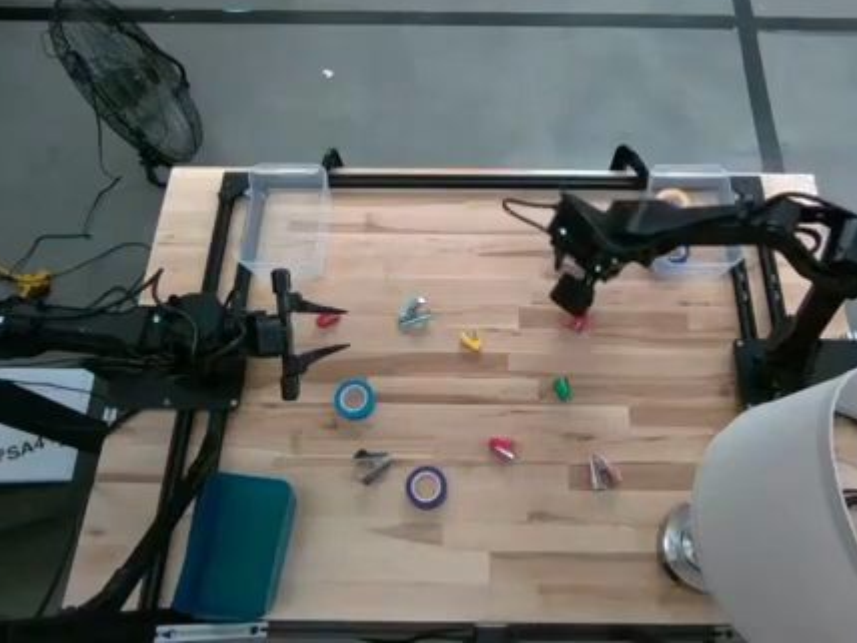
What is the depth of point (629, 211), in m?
0.858
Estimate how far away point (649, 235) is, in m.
0.818
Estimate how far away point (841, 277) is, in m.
0.687
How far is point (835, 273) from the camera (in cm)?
68.6
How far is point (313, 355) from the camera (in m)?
0.890
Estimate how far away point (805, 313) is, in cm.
81.3
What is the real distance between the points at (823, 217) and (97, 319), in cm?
92.5
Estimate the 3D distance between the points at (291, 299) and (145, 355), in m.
0.199
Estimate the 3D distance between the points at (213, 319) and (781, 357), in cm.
76.9
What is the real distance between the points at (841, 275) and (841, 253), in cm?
2.5
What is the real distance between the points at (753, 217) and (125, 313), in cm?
80.9
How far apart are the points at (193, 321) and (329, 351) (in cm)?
18.9
